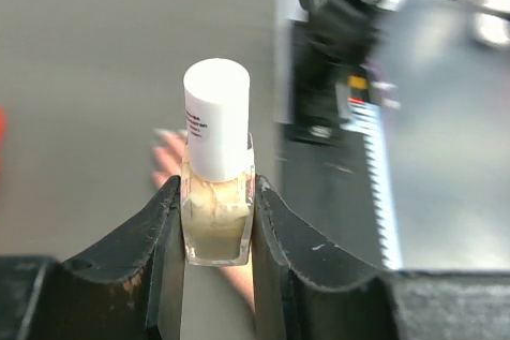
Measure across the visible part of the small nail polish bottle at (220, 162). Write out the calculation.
Actual span ≈ 2.0 cm
Endpoints: (182, 162), (253, 162)
Span in the image = 253 - 182 = 71 px
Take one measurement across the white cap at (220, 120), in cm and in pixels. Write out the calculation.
Actual span ≈ 1.5 cm
Endpoints: (186, 120), (248, 120)
Span in the image = 248 - 186 = 62 px
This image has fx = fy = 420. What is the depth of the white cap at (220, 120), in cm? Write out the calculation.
Depth = focal length × actual span / span in the image = 420 × 1.5 / 62 = 10.2 cm
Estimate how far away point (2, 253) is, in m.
0.365
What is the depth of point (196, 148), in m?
0.106
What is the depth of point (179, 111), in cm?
48.3
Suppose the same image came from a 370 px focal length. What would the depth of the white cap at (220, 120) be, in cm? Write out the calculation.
Depth = focal length × actual span / span in the image = 370 × 1.5 / 62 = 9.0 cm
